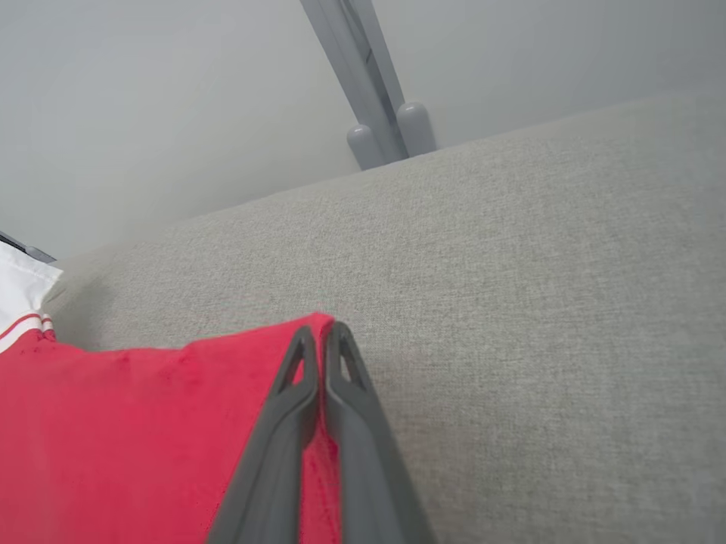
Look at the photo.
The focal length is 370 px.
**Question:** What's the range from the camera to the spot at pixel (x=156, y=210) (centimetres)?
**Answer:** 74.3 cm

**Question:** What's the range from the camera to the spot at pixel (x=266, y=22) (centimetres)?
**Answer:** 45.1 cm

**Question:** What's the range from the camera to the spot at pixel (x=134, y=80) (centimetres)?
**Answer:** 52.5 cm

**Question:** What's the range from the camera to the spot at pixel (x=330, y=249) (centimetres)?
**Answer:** 23.5 cm

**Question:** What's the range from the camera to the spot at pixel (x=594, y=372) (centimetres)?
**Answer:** 14.3 cm

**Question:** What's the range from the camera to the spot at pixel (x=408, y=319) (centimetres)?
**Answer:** 18.4 cm

